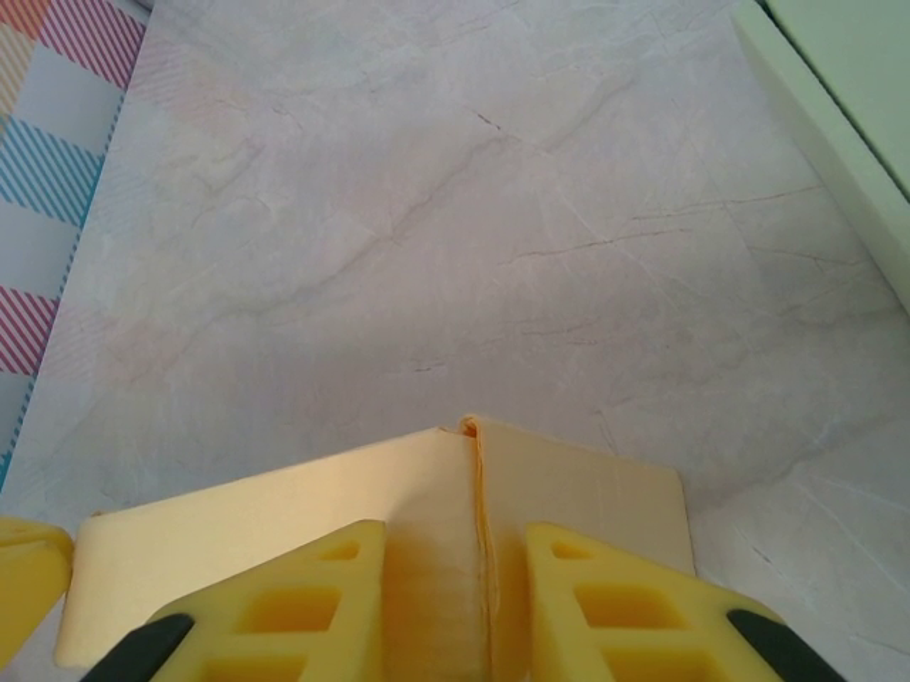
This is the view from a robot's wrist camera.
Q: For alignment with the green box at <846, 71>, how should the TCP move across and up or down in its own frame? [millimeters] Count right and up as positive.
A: +87, +72
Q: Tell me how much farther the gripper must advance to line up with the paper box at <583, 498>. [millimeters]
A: 20
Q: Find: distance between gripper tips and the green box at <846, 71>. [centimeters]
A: 13.3
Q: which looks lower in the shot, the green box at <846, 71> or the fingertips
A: the fingertips
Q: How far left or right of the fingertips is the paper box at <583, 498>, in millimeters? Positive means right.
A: +26
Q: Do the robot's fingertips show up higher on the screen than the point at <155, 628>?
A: yes
